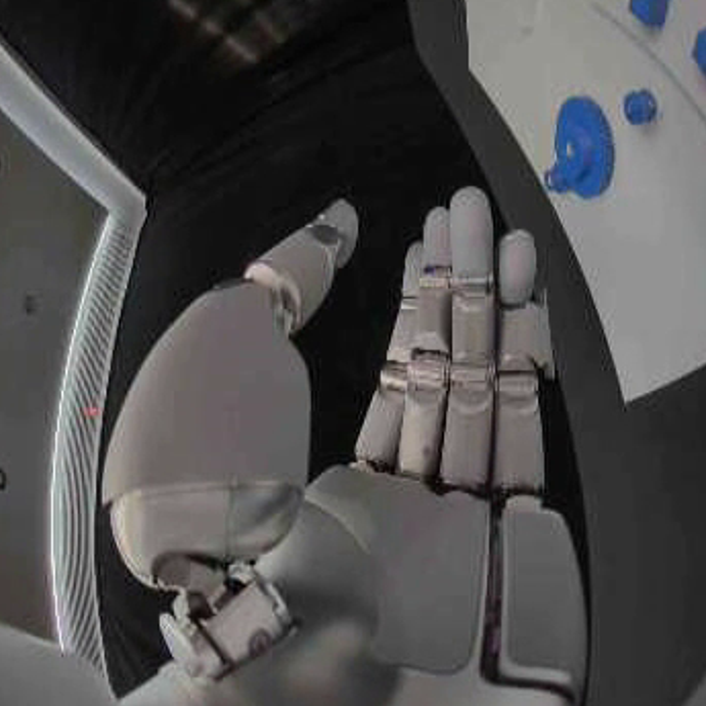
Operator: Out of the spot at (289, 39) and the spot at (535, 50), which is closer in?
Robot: spot at (535, 50)
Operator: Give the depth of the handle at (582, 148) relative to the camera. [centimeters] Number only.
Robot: 12.2
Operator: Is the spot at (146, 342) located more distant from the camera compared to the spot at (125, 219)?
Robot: No
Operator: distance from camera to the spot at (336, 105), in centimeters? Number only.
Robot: 96.7
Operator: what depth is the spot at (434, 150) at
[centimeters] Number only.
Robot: 76.2
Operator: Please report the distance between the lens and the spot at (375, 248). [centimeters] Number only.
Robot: 76.1
